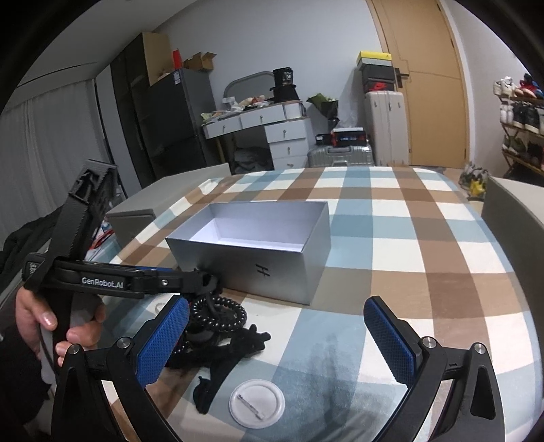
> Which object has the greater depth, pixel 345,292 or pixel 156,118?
Pixel 156,118.
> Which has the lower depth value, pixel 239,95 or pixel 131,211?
Pixel 131,211.
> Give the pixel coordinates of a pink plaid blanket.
I can't answer that: there isn't a pink plaid blanket in the photo.
